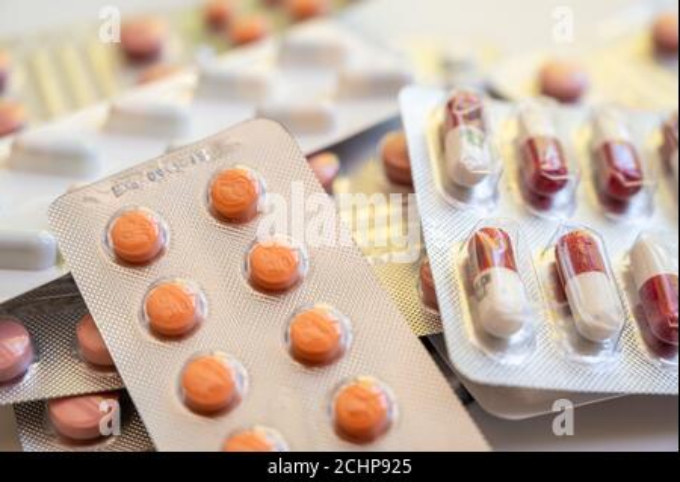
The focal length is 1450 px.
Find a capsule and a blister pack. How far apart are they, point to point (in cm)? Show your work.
Capsule: at (588, 286), depth ≈ 21.9 cm
Blister pack: at (250, 305), depth ≈ 21.7 cm
Difference across the image ≈ 5.1 cm
Depth difference = 21.9 - 21.7 = 0.2 cm
Straight-line distance = √(difference across the image² + depth difference²) = √(5.1² + 0.2²) = 5.1 cm
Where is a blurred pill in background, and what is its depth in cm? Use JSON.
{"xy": [82, 414], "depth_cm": 21.5}
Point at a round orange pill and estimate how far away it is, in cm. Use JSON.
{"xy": [363, 411], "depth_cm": 20.5}
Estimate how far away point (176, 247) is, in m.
0.221
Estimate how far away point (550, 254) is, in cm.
22.9
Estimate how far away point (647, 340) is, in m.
0.220
